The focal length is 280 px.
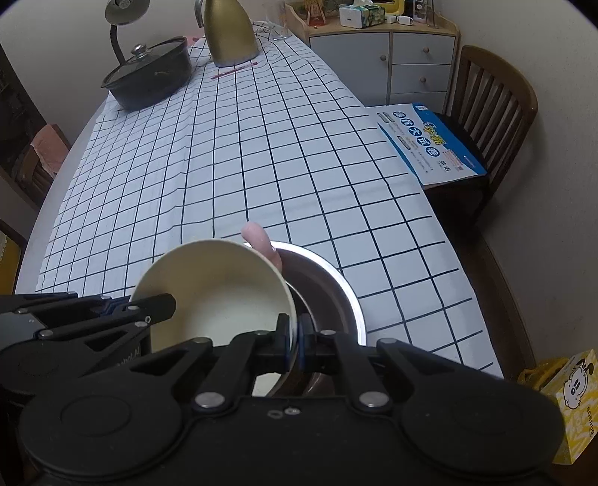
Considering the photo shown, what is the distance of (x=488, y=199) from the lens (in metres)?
0.760

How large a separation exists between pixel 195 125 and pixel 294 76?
25.2cm

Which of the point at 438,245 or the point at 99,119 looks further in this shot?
the point at 99,119

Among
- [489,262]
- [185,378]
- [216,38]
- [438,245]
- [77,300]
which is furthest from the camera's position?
[489,262]

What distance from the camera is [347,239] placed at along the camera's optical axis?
0.314 m

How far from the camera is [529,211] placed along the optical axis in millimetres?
671

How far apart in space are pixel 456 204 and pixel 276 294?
1087mm

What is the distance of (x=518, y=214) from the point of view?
0.730m

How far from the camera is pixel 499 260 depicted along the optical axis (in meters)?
0.887

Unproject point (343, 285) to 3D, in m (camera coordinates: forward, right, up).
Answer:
(0.231, 0.042, -0.027)

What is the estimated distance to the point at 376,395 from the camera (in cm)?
5.7

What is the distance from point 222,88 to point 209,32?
0.721 ft

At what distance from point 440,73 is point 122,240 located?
117.4 cm

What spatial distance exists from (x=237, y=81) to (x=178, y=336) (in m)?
0.631

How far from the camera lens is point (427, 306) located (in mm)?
260

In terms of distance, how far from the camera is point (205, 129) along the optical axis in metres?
0.480

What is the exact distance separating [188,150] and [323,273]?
0.362 meters

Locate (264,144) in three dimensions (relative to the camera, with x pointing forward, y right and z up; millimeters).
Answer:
(423, -47, 175)

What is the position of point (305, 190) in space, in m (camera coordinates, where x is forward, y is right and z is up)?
(0.360, 0.015, 0.084)

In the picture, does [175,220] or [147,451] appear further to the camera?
[175,220]

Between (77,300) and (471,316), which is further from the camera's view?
(471,316)

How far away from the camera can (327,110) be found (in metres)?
0.450

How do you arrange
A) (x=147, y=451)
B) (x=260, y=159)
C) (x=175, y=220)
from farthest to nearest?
(x=260, y=159), (x=175, y=220), (x=147, y=451)
